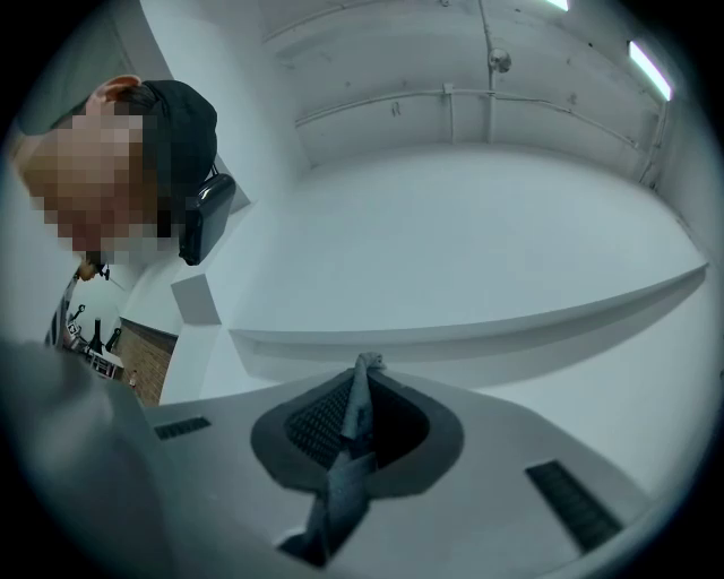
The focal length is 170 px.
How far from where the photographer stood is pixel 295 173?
120.2 cm

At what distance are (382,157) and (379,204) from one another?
2.544ft

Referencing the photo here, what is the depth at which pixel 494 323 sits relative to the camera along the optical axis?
1.169 feet

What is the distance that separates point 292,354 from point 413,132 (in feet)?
5.961

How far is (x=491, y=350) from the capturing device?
42.8cm

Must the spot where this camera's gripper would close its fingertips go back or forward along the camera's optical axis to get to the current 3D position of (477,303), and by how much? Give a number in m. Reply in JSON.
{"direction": "forward", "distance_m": 0.263}

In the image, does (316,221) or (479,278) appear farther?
(316,221)

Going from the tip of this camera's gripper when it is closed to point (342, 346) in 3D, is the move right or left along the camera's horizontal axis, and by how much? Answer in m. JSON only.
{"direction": "left", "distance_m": 0.057}

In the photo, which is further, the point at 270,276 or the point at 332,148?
the point at 332,148

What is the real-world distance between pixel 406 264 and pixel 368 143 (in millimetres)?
1438

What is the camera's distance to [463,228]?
1.696 ft

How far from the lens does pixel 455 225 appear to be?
0.535 m

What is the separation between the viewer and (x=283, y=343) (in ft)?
2.033

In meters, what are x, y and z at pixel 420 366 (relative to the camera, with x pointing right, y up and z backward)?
(0.177, -0.236, -0.468)

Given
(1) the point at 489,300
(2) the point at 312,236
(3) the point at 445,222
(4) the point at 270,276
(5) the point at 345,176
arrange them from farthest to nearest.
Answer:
(5) the point at 345,176, (2) the point at 312,236, (4) the point at 270,276, (3) the point at 445,222, (1) the point at 489,300

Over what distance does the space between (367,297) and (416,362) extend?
25.0 centimetres

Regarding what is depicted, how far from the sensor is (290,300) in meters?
0.538

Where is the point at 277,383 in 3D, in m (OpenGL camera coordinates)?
(-0.306, -0.355, -0.547)

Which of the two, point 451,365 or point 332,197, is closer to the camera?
point 451,365

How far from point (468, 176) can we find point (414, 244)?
2.038ft

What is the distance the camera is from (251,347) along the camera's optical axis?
641mm

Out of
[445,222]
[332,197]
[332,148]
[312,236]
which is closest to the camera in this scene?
[445,222]

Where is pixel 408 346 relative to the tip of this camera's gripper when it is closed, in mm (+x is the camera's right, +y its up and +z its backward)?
(158, -132, -404)

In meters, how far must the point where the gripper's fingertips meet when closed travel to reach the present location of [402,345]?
0.452

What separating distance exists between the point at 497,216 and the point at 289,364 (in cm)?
95.6

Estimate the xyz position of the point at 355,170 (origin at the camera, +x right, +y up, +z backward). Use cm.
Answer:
(-3.6, 85.3, -109.5)

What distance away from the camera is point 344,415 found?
8.4 centimetres
